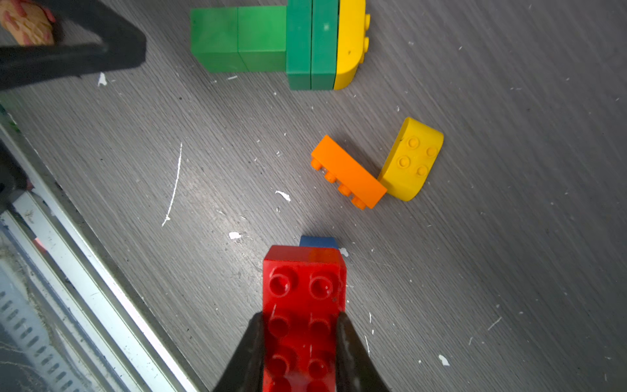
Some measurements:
<question>Could you estimate how far the long red brick at 304,289 is from the fingertips of the gripper (m)? Tell me briefly.</question>
<answer>0.023 meters in a straight line.</answer>
